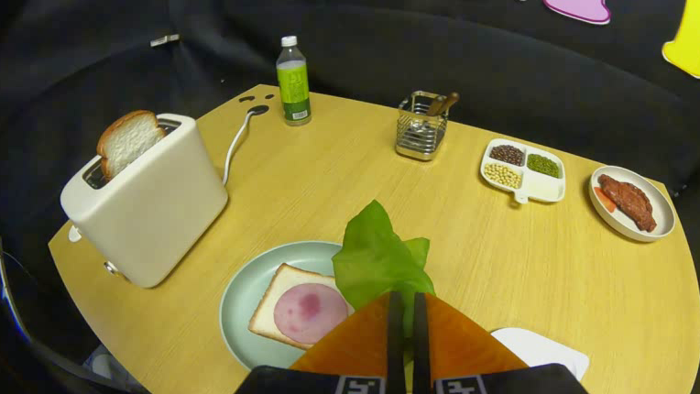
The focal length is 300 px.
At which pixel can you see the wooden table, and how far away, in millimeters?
(514, 269), 330 millimeters

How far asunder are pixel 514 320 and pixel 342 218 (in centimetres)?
27.2

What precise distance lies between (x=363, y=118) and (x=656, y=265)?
2.239 ft

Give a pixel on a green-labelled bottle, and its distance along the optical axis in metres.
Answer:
(292, 81), 0.562 metres

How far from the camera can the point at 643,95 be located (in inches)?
14.94

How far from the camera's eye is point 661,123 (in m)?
0.388

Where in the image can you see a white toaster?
[147,204]

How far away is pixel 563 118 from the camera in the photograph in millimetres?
526

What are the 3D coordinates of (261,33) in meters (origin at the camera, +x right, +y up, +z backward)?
(-0.290, 0.535, -0.737)

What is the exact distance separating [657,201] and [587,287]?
30.1 centimetres

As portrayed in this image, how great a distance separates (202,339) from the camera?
11.05 inches

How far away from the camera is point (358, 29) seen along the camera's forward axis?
61.3 centimetres

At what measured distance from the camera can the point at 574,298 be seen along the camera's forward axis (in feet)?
0.917

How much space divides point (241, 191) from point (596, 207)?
588 millimetres

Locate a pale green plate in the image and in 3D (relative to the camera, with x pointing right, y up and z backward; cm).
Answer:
(242, 291), at (-12.9, -12.5, -31.8)

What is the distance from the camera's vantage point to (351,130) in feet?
2.025

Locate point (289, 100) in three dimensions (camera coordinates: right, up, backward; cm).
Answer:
(-13.3, 22.7, -59.4)

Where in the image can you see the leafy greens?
[377,257]

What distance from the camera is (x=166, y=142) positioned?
30.8 centimetres

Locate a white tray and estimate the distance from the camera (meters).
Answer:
[546,351], 0.226 meters

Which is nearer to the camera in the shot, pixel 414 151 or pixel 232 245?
pixel 232 245

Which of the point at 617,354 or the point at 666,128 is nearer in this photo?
the point at 617,354

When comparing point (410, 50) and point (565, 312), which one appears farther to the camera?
point (410, 50)
